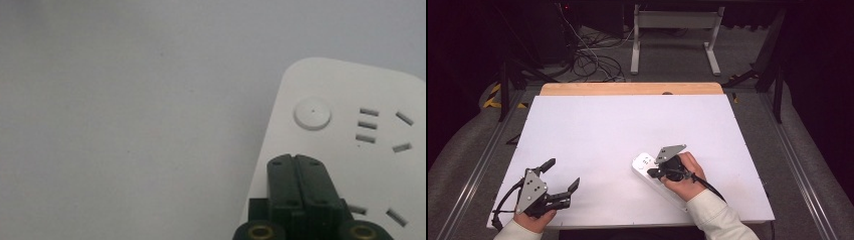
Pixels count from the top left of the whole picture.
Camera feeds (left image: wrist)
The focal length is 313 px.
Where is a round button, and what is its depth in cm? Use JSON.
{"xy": [311, 114], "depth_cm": 12.5}
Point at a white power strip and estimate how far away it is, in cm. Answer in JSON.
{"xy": [377, 163], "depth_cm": 11.8}
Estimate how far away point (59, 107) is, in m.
0.167
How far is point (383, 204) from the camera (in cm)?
11.1
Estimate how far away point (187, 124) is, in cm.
16.2
